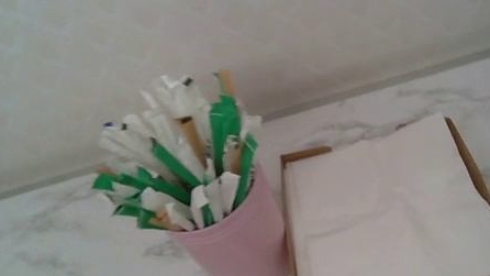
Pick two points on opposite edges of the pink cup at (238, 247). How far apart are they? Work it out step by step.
Physical span ≈ 9.2 cm
Opposite edges: (207, 271), (281, 216)
Apparent span = √((281 − 207)² + (271 − 216)²) = 92 px
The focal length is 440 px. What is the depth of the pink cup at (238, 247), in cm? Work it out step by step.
Distance = focal length × physical span / apparent span = 440 × 9.2 / 92 = 44.0 cm
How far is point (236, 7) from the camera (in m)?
0.525
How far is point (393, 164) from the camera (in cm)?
49.5
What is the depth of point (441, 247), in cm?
42.7
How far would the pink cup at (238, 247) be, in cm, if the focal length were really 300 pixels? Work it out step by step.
Distance = focal length × physical span / apparent span = 300 × 9.2 / 92 = 30.0 cm
